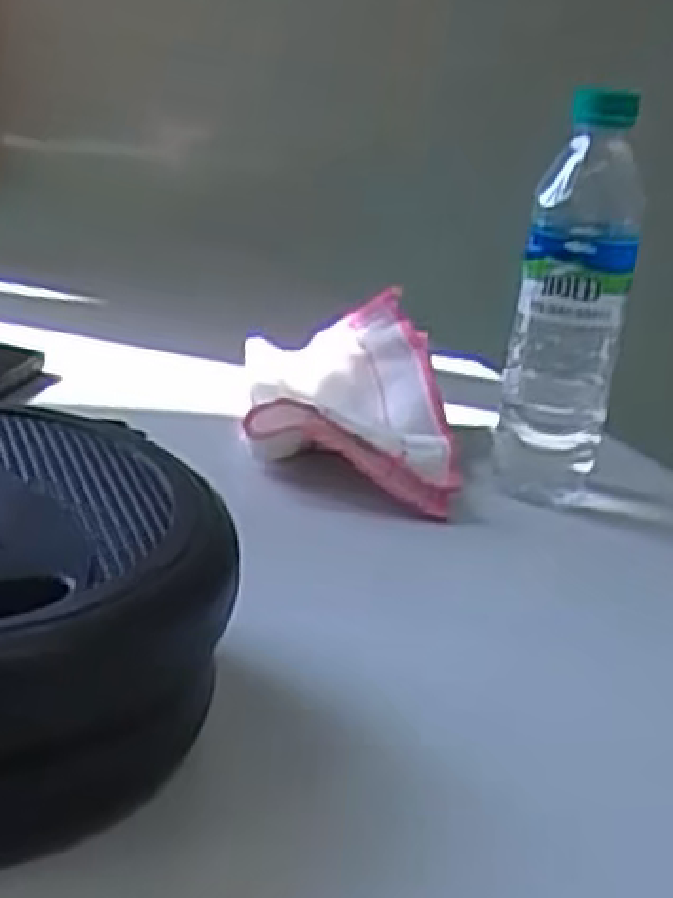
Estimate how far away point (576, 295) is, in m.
0.639
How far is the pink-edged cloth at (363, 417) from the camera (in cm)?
73.5
